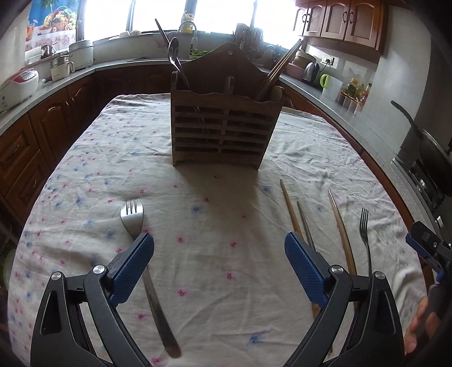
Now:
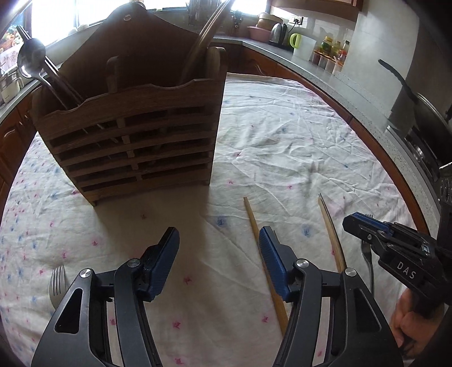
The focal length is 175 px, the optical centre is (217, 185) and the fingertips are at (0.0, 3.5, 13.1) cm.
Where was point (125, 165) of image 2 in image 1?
[216, 139]
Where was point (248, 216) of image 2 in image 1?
[282, 190]
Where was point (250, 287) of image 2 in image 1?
[283, 228]
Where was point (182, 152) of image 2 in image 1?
[251, 139]
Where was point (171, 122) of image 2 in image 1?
[250, 120]
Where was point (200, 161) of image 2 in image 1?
[258, 150]
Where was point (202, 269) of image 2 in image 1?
[253, 211]
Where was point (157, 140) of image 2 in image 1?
[240, 128]
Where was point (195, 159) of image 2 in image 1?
[256, 147]
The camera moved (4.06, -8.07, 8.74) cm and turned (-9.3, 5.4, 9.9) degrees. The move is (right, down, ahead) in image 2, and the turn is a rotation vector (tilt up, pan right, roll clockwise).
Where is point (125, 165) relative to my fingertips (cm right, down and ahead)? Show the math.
Match in image 1: (216, 139)
Lens distortion: too large to triangulate
Estimated depth ≈ 13.3 cm
Right of the camera ≈ -7.8 cm
Down from the camera ≈ -1.7 cm
From the fingertips = (right, down, depth) − fingertips = (-7.8, -1.7, 13.3) − (0.0, 3.5, 13.1) = (-7.8, -5.2, 0.2) cm
Would closing now pinch that exact spot? no
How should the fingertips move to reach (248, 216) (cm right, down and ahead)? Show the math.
Match in image 1: (282, 190)
Lens distortion: small
Without the rotation = (282, 190) rotated by (9.3, -5.4, -9.9) degrees = (262, 152)
Shift in y = 152 − 216 = -64 px
Pixels from centre = 152 − 185 = -33 px
Depth = (focal length × move down − pixels from centre × move ahead) / shift = (175 × (-8.07) − (-33) × 8.74) / (-64) = (-1412.25 − (-288.42)) / (-64) = -1123.83 / (-64) = 17.6 cm
Right of the camera = (x − centre x) × depth / focal length = (248 − 217) × 17.6 / 175 = 3.1 cm
Down from the camera = (y − centre y) × depth / focal length = (216 − 185) × 17.6 / 175 = 3.1 cm
From the fingertips = (right, down, depth) − fingertips = (3.1, 3.1, 17.6) − (0.0, 3.5, 13.1) = (3.1, -0.4, 4.5) cm
Would closing now pinch that exact spot? no
